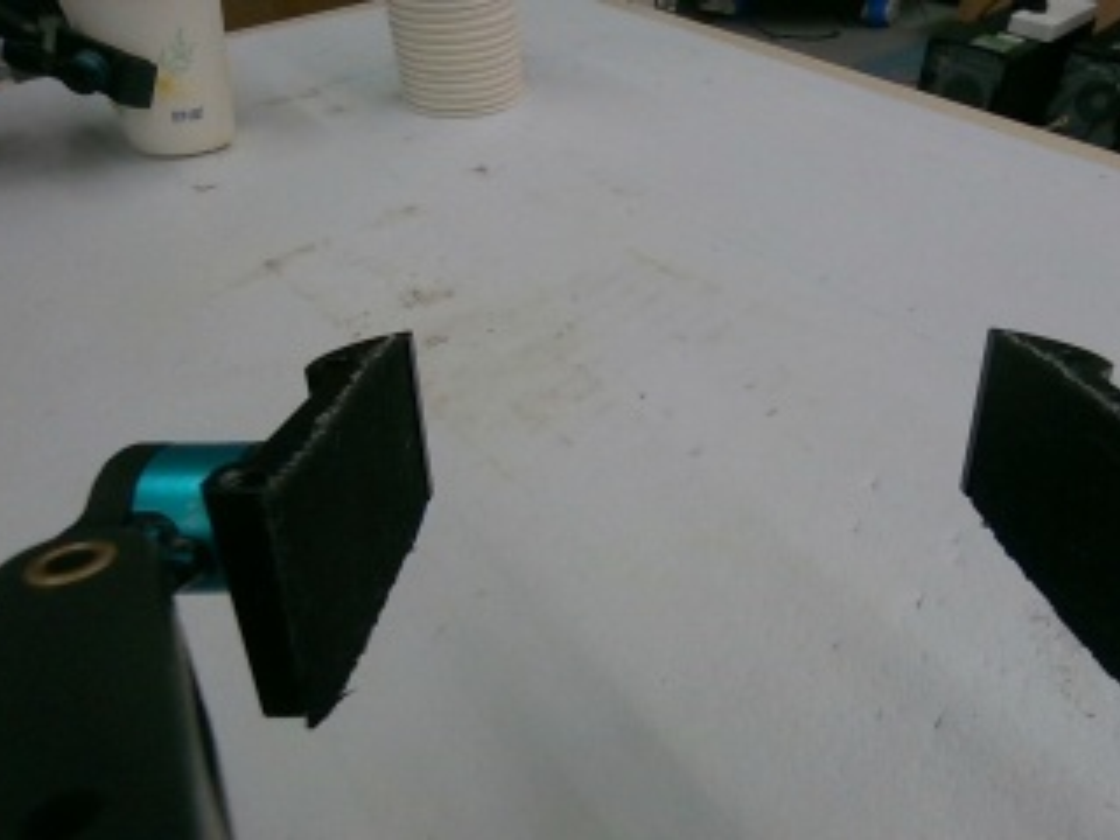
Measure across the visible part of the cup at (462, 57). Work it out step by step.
Actual size ~ 6.9 cm
Edges: (397, 57), (519, 57)
Size in the image = 519 - 397 = 122 px
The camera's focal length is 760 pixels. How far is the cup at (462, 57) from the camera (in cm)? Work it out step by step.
Distance = focal length * actual size / size in the image = 760 * 6.9 / 122 = 43.0 cm
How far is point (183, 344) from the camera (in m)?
0.283
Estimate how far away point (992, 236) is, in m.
0.342
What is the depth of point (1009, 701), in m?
0.183
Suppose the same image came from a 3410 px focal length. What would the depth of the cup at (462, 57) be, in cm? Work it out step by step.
Distance = focal length * actual size / size in the image = 3410 * 6.9 / 122 = 192.9 cm
